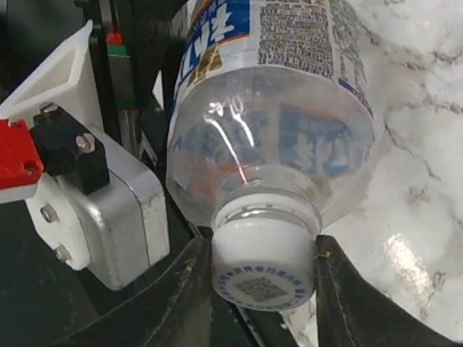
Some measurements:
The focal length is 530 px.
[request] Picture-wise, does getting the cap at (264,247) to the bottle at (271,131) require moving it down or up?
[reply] up
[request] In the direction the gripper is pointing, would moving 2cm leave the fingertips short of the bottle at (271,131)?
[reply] yes
